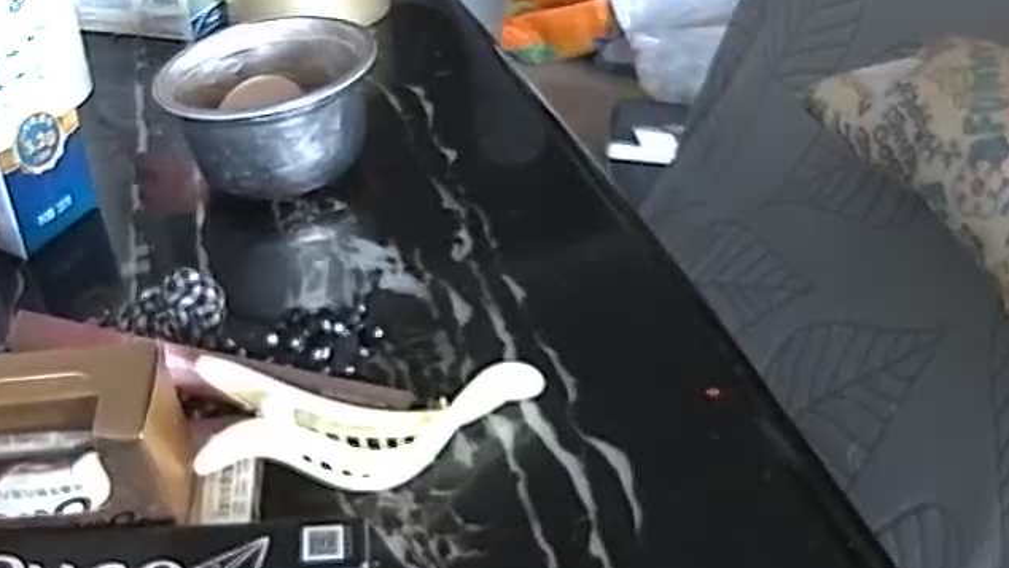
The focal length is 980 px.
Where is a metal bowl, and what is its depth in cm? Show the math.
Position in the image: (296, 143)
Edges: (161, 108), (366, 108)
Apparent size = 366 - 161 = 205 px
Actual size ≈ 8.6 cm
Depth = focal length * actual size / apparent size = 980 * 8.6 / 205 = 41.1 cm
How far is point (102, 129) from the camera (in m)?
0.488
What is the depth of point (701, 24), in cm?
194.6
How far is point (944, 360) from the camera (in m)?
0.423
